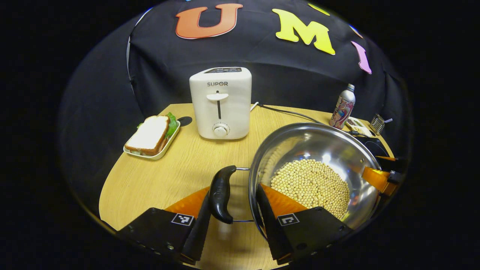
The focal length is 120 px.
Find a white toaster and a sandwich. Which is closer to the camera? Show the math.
White toaster: at (220, 84), depth: about 17.3 cm
Sandwich: at (147, 141), depth: about 19.4 cm
Compare the depths: 17.3 < 19.4
Answer: white toaster
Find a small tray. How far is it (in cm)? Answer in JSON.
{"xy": [157, 156], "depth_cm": 19.2}
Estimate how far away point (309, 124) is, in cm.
19.2
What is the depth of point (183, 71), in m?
0.387
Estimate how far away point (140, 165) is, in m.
0.182
